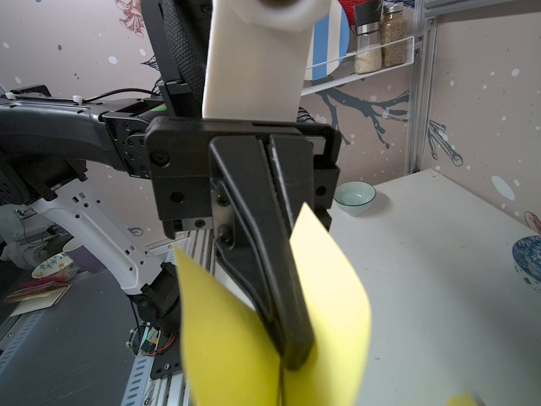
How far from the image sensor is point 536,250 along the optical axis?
392 millimetres

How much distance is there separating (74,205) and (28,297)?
57.9 centimetres

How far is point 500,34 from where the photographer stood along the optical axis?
44.0 centimetres

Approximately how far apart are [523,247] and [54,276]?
3.755 ft

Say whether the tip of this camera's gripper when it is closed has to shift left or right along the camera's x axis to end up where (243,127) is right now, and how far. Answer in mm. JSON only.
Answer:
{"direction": "left", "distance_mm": 17}

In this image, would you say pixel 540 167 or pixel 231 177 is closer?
pixel 231 177

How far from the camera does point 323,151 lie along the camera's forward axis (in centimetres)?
13.8

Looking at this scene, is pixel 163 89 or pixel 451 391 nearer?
pixel 163 89

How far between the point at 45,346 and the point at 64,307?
107 millimetres

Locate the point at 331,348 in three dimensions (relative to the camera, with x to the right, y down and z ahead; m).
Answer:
(0.016, 0.034, 0.057)

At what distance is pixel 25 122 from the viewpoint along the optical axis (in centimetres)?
25.2

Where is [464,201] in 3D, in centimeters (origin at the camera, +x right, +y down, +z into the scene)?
(50.8, -0.5, 57.3)

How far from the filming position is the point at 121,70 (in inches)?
21.71

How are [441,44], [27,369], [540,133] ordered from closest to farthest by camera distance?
[540,133] → [27,369] → [441,44]

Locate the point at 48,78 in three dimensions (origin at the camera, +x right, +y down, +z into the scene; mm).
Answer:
(-505, -264, 537)

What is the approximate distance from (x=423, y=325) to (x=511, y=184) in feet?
1.280

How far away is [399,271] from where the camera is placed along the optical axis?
0.469 m

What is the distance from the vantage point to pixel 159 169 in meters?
0.107

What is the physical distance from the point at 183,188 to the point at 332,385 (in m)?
0.097

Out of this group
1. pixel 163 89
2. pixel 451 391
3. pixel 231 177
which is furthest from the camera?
pixel 451 391

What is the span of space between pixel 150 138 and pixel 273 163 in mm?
53

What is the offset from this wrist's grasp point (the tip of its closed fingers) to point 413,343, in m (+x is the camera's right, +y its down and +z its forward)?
(0.231, 0.165, 0.270)

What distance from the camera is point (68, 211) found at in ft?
1.137

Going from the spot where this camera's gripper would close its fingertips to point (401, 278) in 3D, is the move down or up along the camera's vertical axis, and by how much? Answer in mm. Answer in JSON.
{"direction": "down", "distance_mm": 95}

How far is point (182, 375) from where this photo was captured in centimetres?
42.9

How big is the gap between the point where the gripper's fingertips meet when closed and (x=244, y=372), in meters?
0.039

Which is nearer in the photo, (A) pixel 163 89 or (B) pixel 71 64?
(A) pixel 163 89
